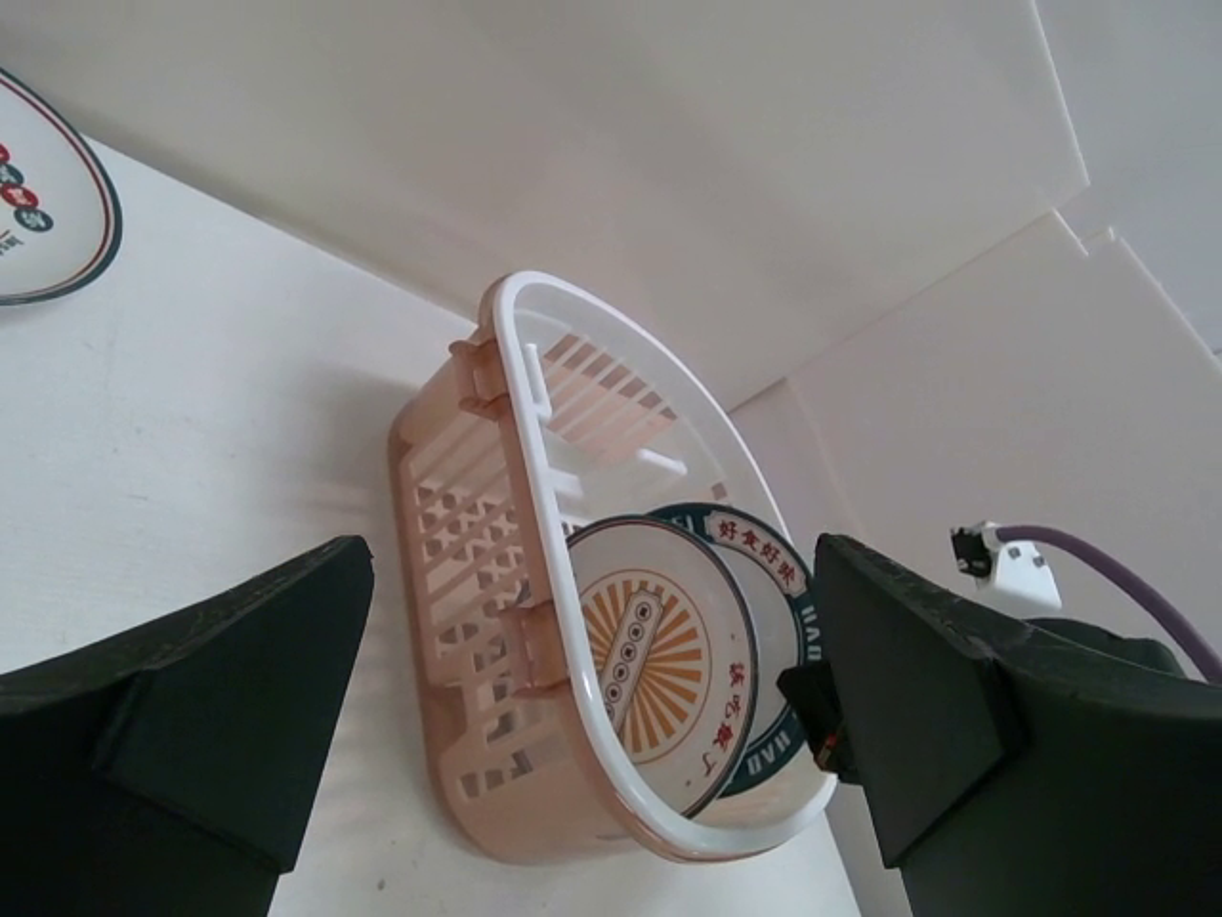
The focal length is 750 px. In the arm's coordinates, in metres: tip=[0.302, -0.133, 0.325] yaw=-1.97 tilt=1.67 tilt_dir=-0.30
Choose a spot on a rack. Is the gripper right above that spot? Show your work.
Rack: at (478, 574)
Spot straight below the gripper: (23, 908)
Gap right in the picture ≈ 0.120 m
Gap up in the picture ≈ 0.186 m
Picture right, in the arm's axes = (cos(yaw), sin(yaw)) = (cos(-1.97), sin(-1.97)) = (-0.389, -0.921)
Picture up, in the arm's axes = (-sin(yaw), cos(yaw)) = (0.921, -0.389)
Move = gap right · picture right + gap up · picture up = 0.120 · (-0.389, -0.921) + 0.186 · (0.921, -0.389) = (0.125, -0.183) m
New position = tip + move = (0.302, -0.133) + (0.125, -0.183) = (0.427, -0.316) m
Length of the move = √(0.125² + (-0.183)²) = 0.222 m
Lined up (within 0.02 m)? 0.222 ≥ 0.02, so no
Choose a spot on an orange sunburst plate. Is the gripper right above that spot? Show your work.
Orange sunburst plate: at (659, 650)
Spot straight below the gripper: (23, 908)
Gap right in the picture ≈ 0.228 m
Gap up in the picture ≈ 0.164 m
Picture right, in the arm's axes = (cos(yaw), sin(yaw)) = (cos(-1.97), sin(-1.97)) = (-0.389, -0.921)
Picture up, in the arm's axes = (-sin(yaw), cos(yaw)) = (0.921, -0.389)
Move = gap right · picture right + gap up · picture up = 0.228 · (-0.389, -0.921) + 0.164 · (0.921, -0.389) = (0.062, -0.274) m
New position = tip + move = (0.302, -0.133) + (0.062, -0.274) = (0.364, -0.407) m
Length of the move = √(0.062² + (-0.274)²) = 0.281 m
Lined up (within 0.02 m)? 0.281 ≥ 0.02, so no
